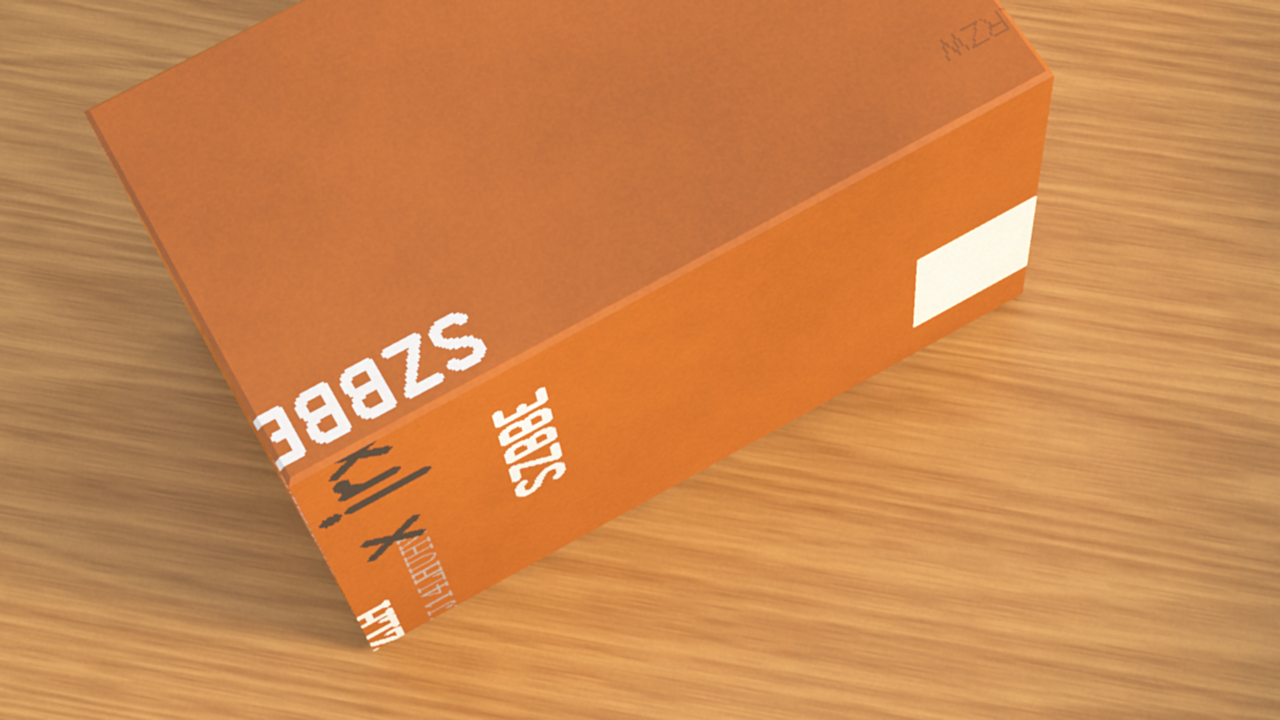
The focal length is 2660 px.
(1) Please tell me the depth of the box at x=568, y=246 as seen from the camera.
(a) 0.36 m
(b) 0.16 m
(c) 0.79 m
(d) 1.73 m
Solution: a
(2) How far is the spot at pixel x=416, y=55 from me, looking through this camera?
(a) 0.70 m
(b) 0.38 m
(c) 1.31 m
Solution: b
(3) What's the range from the camera to the spot at pixel x=509, y=533?
(a) 0.85 m
(b) 0.40 m
Solution: b
(4) i need the depth for the spot at pixel x=33, y=621
(a) 0.61 m
(b) 0.42 m
Solution: b
(5) Please tell me the depth of the spot at pixel x=713, y=154 as seen from the camera.
(a) 0.37 m
(b) 0.10 m
(c) 0.24 m
(d) 0.16 m
Solution: a
(6) What's the z-distance of the spot at pixel x=558, y=531 from the camera?
(a) 0.76 m
(b) 0.41 m
Solution: b
